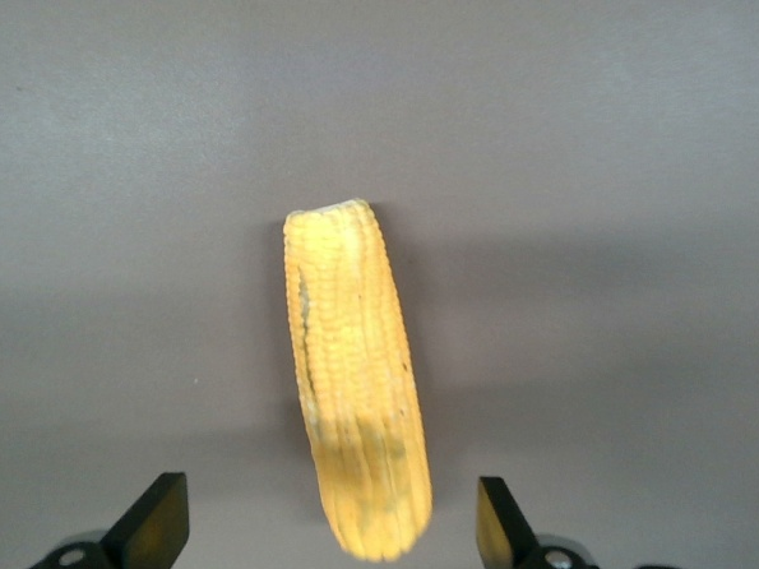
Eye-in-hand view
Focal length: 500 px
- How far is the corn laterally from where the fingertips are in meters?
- It's 0.004 m right.
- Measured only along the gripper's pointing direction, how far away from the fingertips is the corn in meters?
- Still 0.033 m.
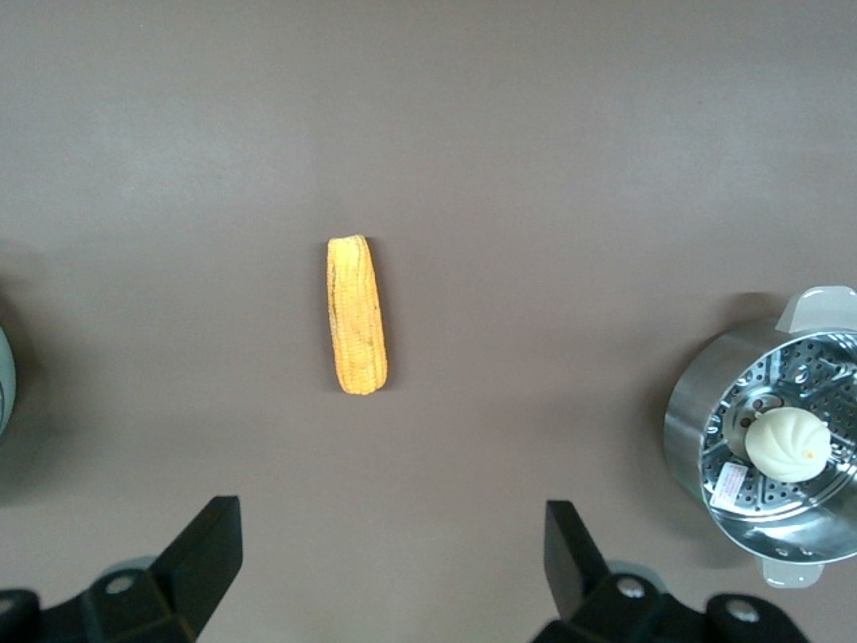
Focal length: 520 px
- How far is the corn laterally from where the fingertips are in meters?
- It's 0.060 m left.
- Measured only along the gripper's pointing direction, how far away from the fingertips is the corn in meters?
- Still 0.334 m.
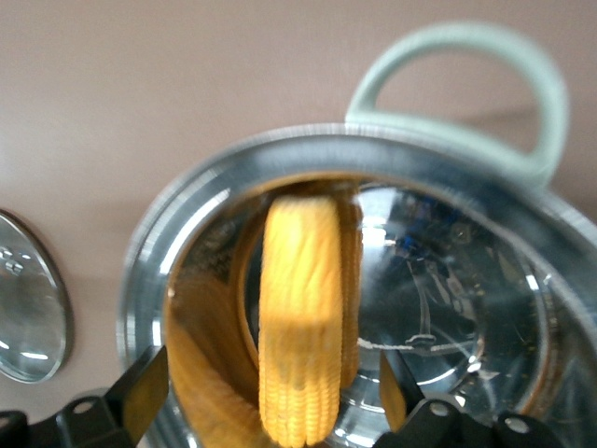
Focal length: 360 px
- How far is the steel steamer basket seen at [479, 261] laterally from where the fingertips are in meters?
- It's 0.129 m right.
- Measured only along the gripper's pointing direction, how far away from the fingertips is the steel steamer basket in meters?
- Still 0.074 m.
